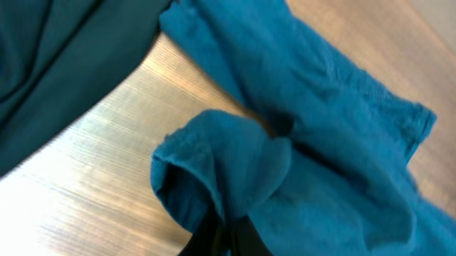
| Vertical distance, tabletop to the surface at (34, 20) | 2.9 cm |
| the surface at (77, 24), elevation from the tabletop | 2.2 cm |
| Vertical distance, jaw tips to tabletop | 18.2 cm |
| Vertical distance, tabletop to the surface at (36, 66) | 2.6 cm |
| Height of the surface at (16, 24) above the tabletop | 3.2 cm |
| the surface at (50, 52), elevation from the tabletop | 2.4 cm |
